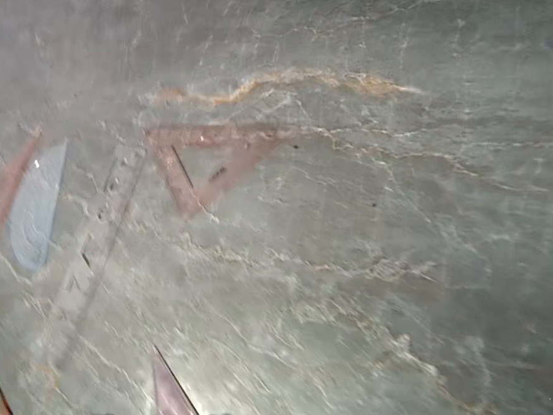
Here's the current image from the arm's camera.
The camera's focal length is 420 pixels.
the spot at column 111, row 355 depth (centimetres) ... 25
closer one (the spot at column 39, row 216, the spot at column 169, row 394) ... spot at column 169, row 394
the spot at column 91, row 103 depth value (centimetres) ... 33
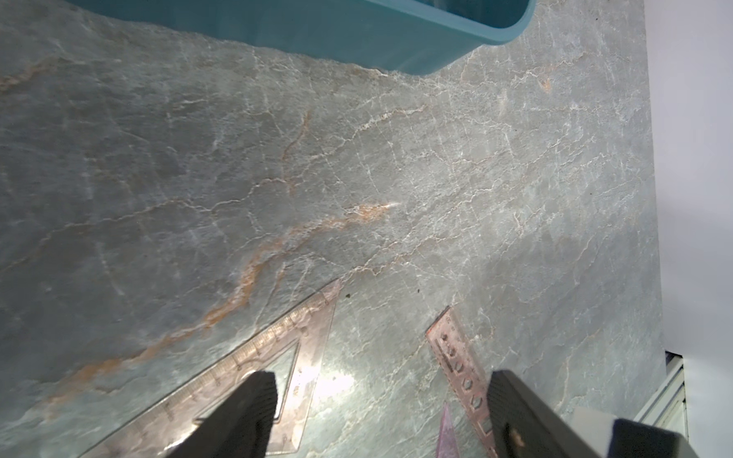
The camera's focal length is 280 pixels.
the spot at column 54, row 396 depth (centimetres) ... 11
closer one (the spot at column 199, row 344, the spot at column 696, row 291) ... spot at column 199, row 344
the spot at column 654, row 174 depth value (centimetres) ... 42
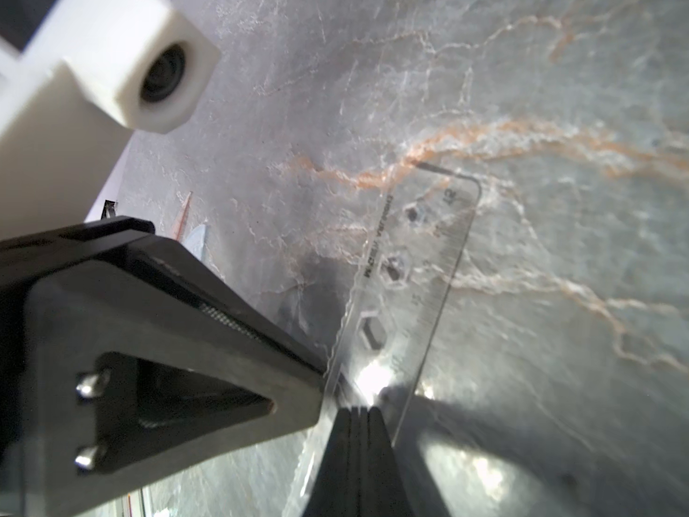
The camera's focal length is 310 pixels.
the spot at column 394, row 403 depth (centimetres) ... 10
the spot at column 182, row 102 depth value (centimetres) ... 9
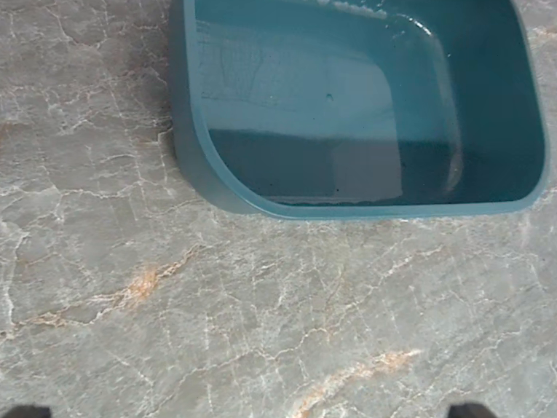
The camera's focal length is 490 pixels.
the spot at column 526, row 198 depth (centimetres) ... 31
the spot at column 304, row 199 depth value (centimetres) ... 30
